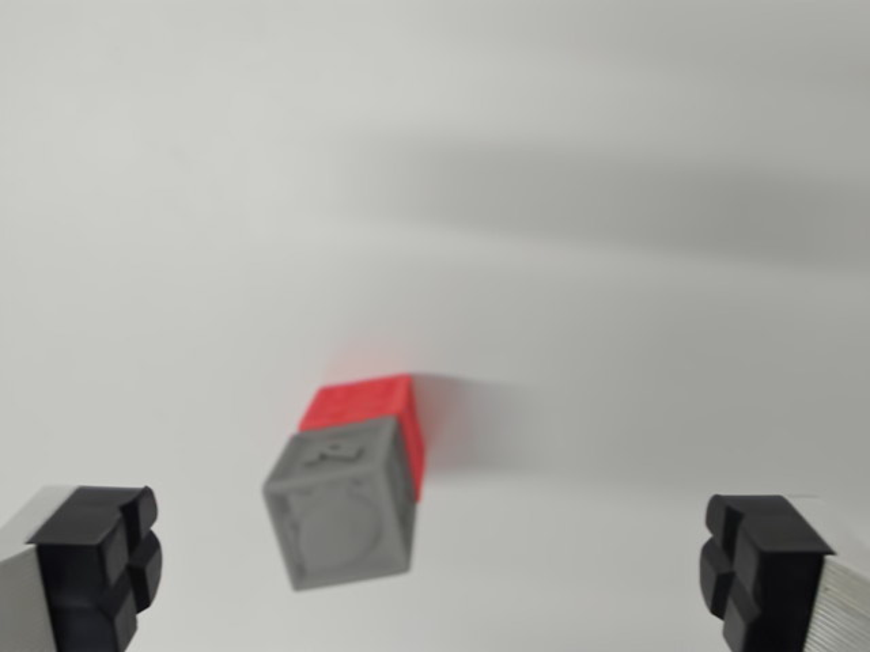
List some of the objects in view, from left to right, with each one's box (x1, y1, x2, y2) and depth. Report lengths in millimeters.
gray cube: [264, 417, 416, 590]; 296 mm
red cube: [299, 375, 425, 501]; 367 mm

